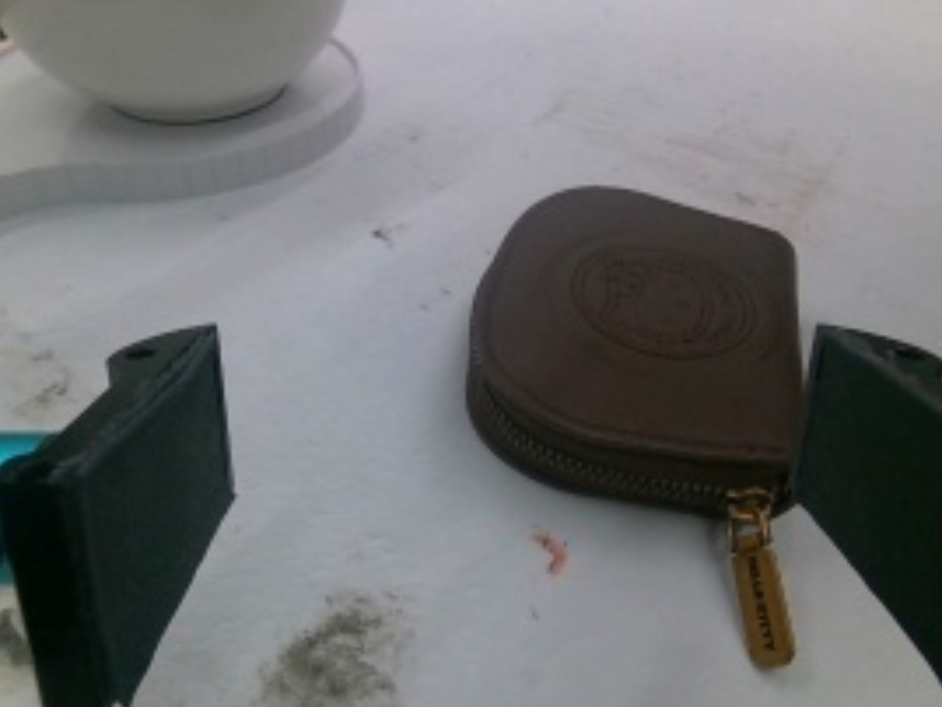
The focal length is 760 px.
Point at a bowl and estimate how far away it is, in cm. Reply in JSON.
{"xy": [180, 29], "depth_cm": 25.4}
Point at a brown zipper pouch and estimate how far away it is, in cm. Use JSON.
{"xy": [632, 386], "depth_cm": 18.0}
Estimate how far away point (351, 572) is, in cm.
17.0
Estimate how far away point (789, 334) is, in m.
0.197
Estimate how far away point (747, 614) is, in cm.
16.2
